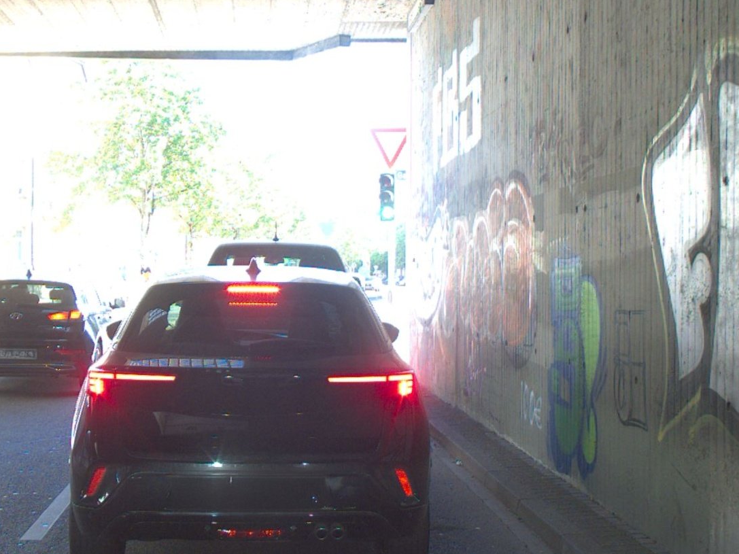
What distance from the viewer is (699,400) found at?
5623 mm

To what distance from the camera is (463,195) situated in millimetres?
11914

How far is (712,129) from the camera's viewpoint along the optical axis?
552cm

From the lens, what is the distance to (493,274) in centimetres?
1048

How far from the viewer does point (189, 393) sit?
491 centimetres

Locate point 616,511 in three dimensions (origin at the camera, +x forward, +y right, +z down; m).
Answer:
(6.79, 1.50, 1.36)

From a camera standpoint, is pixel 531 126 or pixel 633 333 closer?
pixel 633 333

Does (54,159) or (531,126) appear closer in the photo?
(531,126)

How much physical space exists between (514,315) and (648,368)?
3265 mm

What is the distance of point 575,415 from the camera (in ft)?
25.5

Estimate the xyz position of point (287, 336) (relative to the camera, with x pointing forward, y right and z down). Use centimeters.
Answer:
(505, -38, 26)

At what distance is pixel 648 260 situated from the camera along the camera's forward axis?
6379 millimetres

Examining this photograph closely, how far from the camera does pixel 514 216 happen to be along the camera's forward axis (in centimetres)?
962

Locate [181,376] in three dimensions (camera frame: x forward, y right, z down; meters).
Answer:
(4.98, -0.86, 0.44)

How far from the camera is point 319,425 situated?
5000mm

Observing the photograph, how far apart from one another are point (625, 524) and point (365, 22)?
10.5 metres

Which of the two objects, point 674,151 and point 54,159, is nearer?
point 674,151

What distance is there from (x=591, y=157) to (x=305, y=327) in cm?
306

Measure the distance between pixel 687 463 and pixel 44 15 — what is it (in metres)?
11.5

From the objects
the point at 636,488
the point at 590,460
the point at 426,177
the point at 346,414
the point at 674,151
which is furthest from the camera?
the point at 426,177

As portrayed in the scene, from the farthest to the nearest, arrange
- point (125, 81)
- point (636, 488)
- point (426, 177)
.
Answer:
point (125, 81) → point (426, 177) → point (636, 488)

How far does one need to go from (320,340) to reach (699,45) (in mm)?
2425

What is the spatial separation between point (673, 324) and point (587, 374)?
5.03 ft
